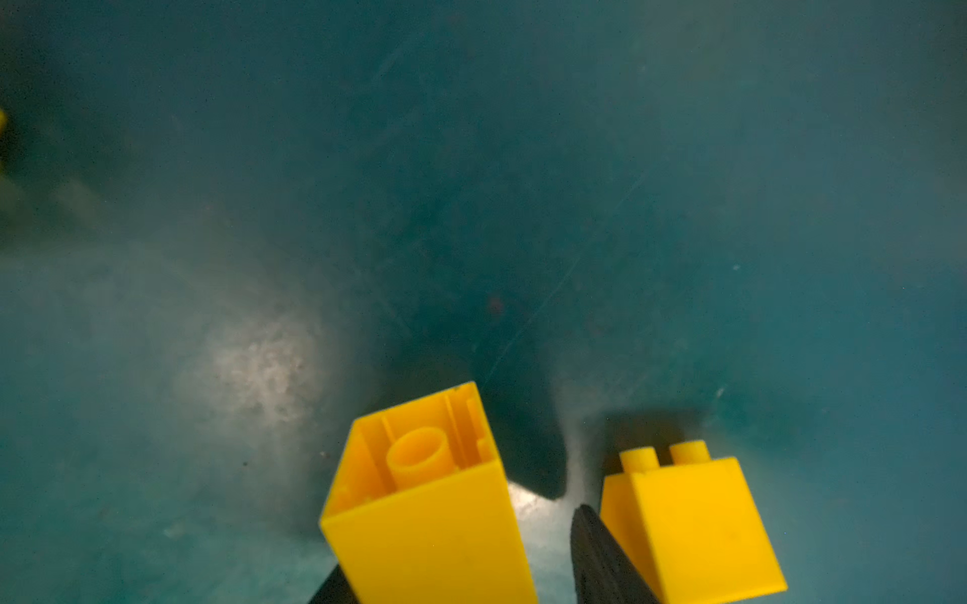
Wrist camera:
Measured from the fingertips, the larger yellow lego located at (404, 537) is 42mm away.
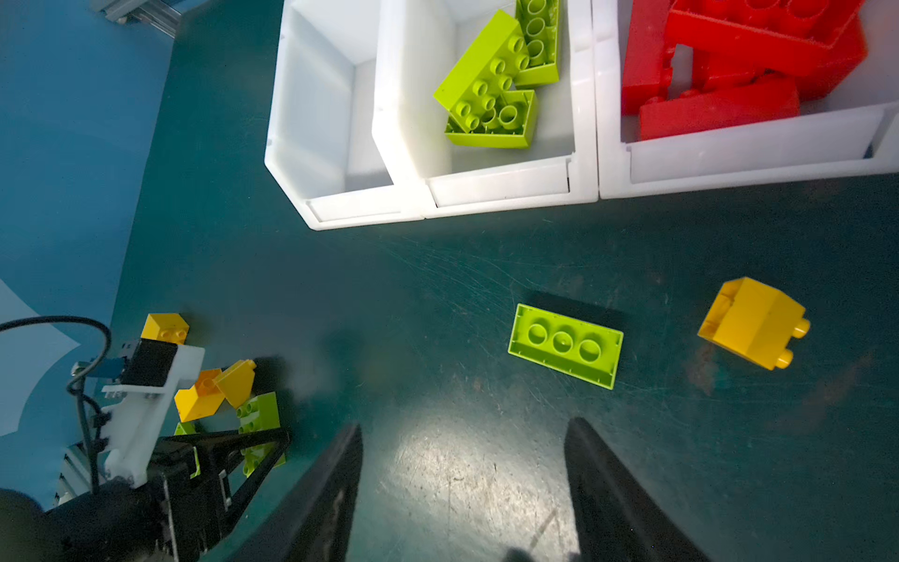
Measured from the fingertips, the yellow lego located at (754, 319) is 149mm away.
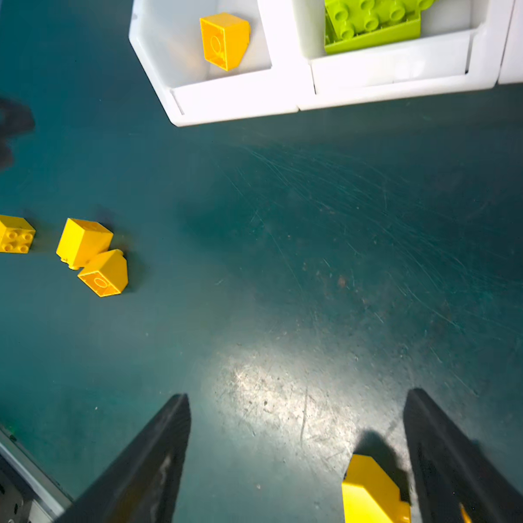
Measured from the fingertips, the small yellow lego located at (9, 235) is 434mm away.
